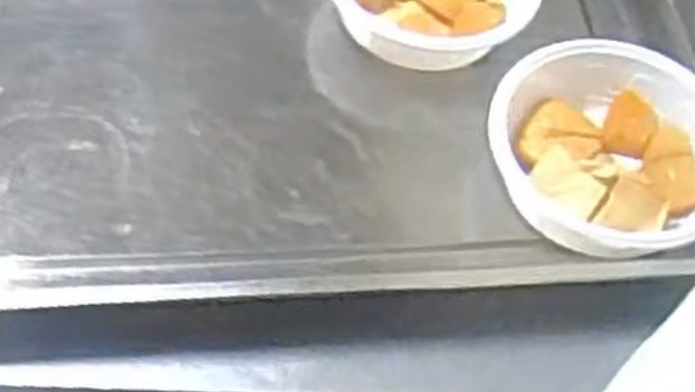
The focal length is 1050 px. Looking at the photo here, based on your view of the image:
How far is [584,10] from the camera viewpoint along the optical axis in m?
0.95

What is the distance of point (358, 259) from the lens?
0.72 meters

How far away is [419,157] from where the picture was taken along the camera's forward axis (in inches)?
31.10

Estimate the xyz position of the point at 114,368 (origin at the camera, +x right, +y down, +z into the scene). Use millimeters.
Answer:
(-148, 109, 664)

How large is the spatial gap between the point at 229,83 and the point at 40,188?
162mm

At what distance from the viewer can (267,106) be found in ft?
2.58

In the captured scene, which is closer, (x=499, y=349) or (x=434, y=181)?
(x=499, y=349)

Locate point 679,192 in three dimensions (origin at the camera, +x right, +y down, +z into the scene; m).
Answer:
(0.238, -0.003, 0.780)

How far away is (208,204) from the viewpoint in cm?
73.2

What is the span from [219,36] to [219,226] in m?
0.17

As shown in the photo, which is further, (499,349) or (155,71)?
(155,71)

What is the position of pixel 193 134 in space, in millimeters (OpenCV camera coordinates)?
(-112, -45, 764)

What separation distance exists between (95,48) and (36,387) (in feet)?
0.90

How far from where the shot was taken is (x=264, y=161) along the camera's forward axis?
2.485 ft

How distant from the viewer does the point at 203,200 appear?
0.73 metres

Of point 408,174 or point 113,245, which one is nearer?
point 113,245

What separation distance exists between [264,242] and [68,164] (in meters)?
0.15

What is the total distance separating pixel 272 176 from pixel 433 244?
0.12 metres

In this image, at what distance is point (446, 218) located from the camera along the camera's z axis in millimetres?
756

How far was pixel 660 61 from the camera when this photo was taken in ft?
2.59

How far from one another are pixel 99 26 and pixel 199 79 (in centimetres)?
9.5
